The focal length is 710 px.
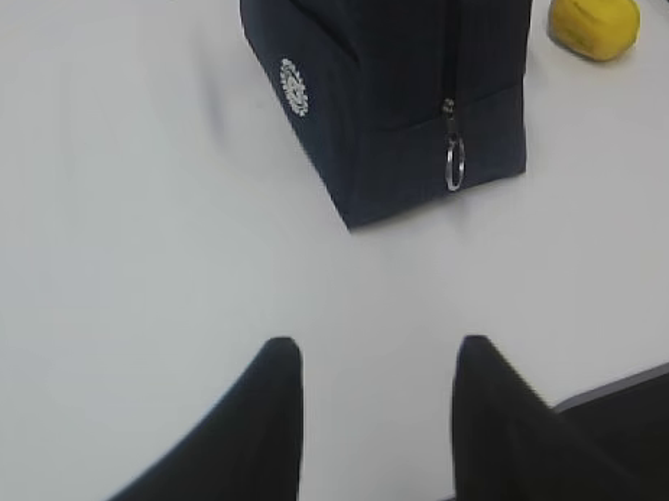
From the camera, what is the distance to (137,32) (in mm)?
578

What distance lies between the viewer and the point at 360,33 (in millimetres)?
343

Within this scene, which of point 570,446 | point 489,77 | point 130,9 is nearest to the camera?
point 570,446

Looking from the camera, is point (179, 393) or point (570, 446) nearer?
point (570, 446)

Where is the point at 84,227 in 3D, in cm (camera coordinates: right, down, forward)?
(-16.5, -1.6, 47.8)

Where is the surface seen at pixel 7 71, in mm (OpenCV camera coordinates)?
(-258, -142, 568)

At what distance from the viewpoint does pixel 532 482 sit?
77 mm

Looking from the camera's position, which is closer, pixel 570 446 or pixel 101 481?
pixel 570 446

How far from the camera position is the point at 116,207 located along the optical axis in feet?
1.59

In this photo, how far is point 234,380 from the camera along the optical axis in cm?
41.0

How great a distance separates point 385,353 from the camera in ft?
1.34

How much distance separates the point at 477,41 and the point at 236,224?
0.20m

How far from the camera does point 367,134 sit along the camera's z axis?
0.39m

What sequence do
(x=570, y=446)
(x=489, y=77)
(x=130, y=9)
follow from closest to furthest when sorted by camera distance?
(x=570, y=446) → (x=489, y=77) → (x=130, y=9)

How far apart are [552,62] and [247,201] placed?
0.25 meters

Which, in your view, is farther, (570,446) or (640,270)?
(640,270)

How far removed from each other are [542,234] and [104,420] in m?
0.28

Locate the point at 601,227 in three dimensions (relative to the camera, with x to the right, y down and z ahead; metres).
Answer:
(0.166, -0.014, 0.437)

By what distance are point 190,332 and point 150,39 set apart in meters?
0.27

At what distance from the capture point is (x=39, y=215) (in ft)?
1.60

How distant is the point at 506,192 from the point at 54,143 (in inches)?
12.73

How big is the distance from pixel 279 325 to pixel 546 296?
0.519 ft

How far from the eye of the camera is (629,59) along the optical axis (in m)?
0.51
